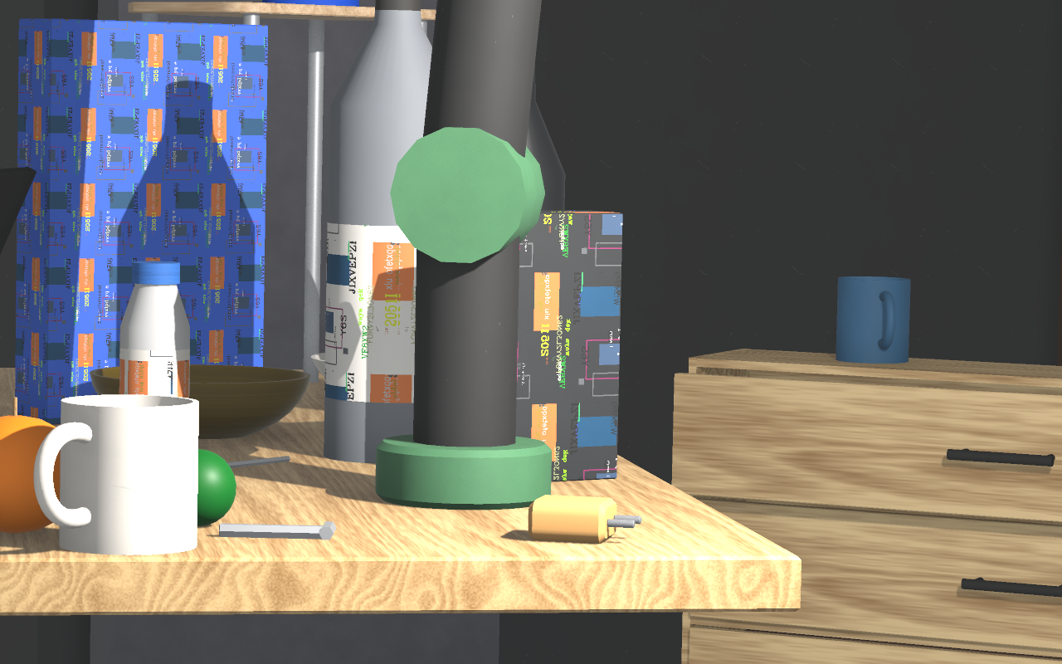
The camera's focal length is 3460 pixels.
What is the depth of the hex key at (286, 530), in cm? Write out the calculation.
True size ≈ 6.3 cm
Edges: (219, 530), (334, 530)
Size in pixels = 334 - 219 = 115 px
Depth = focal length · true size / size in pixels = 3460 · 6.3 / 115 = 189.5 cm
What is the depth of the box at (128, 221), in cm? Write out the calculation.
True size ≈ 18.5 cm
Edges: (16, 221), (264, 223)
Size in pixels = √((264 - 16)² + (223 - 221)²) = 248 px
Depth = focal length · true size / size in pixels = 3460 · 18.5 / 248 = 258.1 cm
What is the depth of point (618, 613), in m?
5.808
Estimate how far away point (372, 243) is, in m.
2.244
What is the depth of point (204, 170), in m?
2.517
